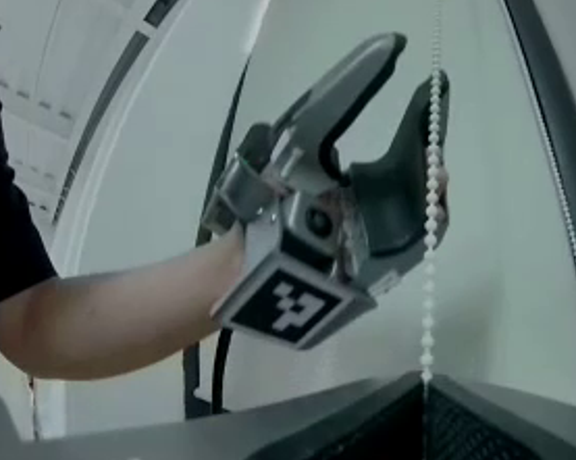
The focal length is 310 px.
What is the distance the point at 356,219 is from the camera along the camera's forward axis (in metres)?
0.184

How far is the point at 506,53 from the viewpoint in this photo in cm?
30.4

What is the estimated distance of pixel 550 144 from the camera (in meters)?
0.237

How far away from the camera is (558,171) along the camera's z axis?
0.741 feet

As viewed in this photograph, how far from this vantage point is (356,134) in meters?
0.476

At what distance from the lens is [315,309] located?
0.174 m

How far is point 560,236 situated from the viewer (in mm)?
216

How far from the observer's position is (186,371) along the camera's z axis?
0.679 m

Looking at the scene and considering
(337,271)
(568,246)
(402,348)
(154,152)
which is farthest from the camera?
(154,152)

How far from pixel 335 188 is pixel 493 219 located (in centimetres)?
19.5

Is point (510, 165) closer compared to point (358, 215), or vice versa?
point (358, 215)

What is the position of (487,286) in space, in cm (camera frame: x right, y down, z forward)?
(19.2, 5.9, 26.6)

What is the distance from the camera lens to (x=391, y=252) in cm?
16.5

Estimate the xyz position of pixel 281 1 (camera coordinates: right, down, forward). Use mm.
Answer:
(-77, -727, 939)

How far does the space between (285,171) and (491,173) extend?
0.237 metres

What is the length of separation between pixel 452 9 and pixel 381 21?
0.154 m

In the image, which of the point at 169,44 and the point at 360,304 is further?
the point at 169,44

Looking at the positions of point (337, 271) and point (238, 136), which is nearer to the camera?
point (337, 271)

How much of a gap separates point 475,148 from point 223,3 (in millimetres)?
945

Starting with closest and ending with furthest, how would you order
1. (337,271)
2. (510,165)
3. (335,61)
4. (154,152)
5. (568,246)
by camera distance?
1. (337,271)
2. (568,246)
3. (510,165)
4. (335,61)
5. (154,152)

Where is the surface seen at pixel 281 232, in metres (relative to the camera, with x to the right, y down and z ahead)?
(-0.003, 0.001, 0.160)

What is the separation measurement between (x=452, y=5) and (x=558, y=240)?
1.398 feet

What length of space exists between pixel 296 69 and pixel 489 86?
0.481 metres
